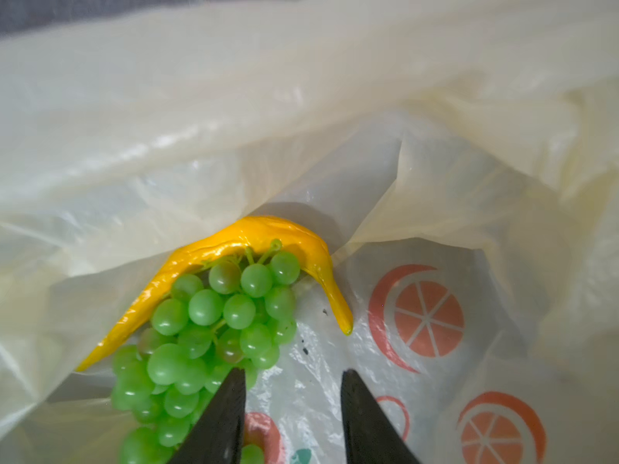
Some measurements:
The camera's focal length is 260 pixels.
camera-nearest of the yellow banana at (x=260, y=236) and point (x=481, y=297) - the yellow banana at (x=260, y=236)
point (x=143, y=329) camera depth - 7 in
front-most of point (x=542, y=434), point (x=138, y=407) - point (x=138, y=407)
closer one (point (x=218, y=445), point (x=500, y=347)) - point (x=218, y=445)
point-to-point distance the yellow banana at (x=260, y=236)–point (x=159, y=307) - 3 in
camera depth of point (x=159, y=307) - 6 in
